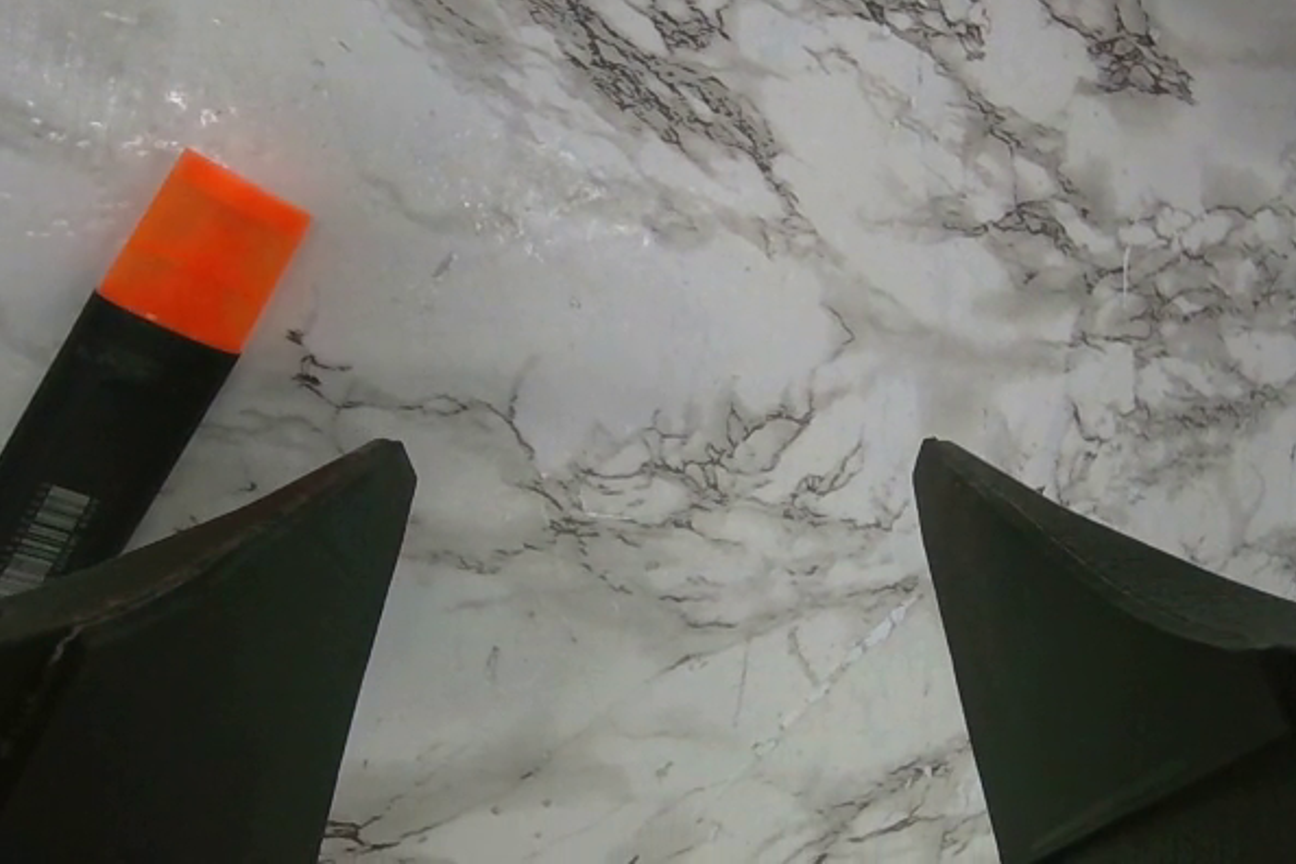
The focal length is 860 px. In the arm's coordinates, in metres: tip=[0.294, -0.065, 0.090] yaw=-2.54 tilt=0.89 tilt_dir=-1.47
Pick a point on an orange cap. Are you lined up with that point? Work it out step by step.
Orange cap: pixel (204, 252)
Spot straight below the gripper: (514, 391)
Gap right in the picture ~ -0.066 m
Gap up in the picture ~ 0.036 m
Picture right, in the arm's axes = (cos(yaw), sin(yaw)) = (cos(-2.54), sin(-2.54)) = (-0.824, -0.566)
Picture up, in the arm's axes = (-sin(yaw), cos(yaw)) = (0.566, -0.824)
Move = gap right * picture right + gap up * picture up = -0.066 * (-0.824, -0.566) + 0.036 * (0.566, -0.824) = (0.075, 0.008) m
Goal = tip + move = (0.294, -0.065) + (0.075, 0.008) = (0.369, -0.057) m
Length of the move = sqrt(0.075**2 + 0.008**2) = 0.075 m
Lined up (within 0.02 m)? 0.075 >= 0.02, so no
